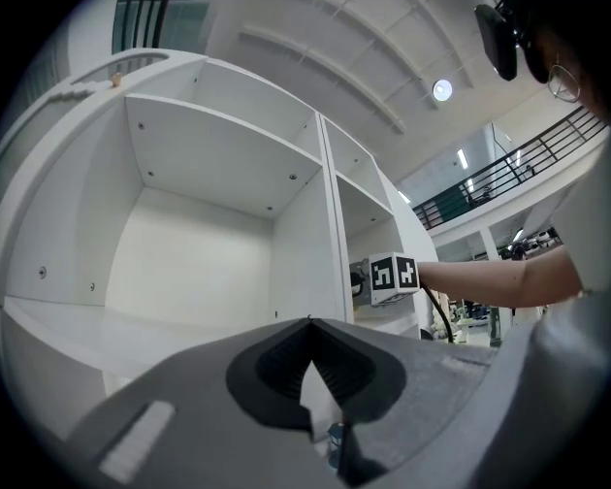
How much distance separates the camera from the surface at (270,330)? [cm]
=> 8.3 centimetres
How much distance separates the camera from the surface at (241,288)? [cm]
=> 32.7 centimetres
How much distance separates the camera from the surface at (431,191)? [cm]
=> 336.1 centimetres
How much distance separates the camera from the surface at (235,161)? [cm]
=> 24.2 centimetres
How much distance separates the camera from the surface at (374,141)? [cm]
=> 335.2 centimetres
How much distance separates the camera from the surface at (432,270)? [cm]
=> 22.5 centimetres
